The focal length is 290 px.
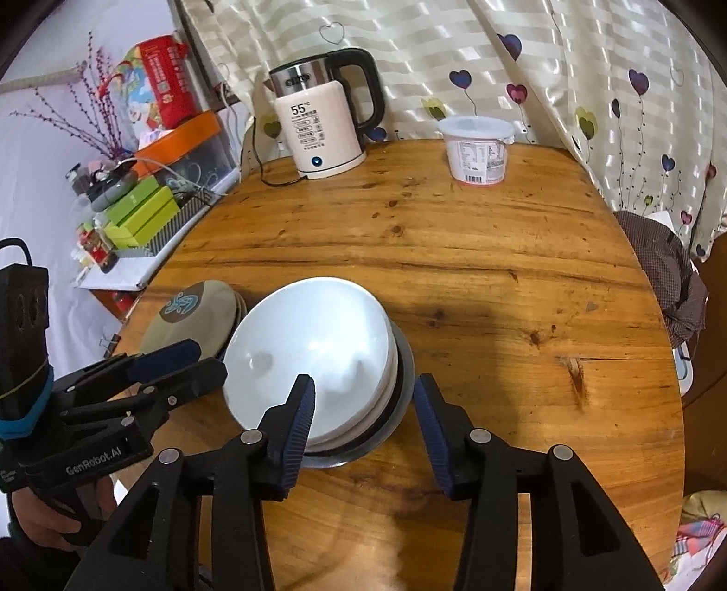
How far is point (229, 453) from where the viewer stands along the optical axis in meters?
0.064

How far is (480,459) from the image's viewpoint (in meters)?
0.066

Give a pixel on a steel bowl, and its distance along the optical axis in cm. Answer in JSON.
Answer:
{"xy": [404, 364], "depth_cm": 18.3}

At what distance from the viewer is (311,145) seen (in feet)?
1.523

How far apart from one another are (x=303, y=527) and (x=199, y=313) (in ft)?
0.836

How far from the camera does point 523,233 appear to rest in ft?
0.975

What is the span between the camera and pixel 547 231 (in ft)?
0.954

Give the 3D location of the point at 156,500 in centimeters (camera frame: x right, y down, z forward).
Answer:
(-5.5, 5.4, 4.5)

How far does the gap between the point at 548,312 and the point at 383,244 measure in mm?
199

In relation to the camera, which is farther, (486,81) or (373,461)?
(486,81)

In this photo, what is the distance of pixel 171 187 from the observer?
1.942 feet

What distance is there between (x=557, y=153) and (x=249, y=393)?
65.0cm

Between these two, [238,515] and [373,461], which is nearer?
[238,515]

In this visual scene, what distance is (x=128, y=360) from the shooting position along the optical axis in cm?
14.6

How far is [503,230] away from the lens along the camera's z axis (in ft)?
1.006

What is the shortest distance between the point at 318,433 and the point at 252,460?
7.0 centimetres

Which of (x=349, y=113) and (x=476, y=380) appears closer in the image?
(x=476, y=380)

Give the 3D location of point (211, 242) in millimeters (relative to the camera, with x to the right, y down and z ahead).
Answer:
(-272, -97, 454)
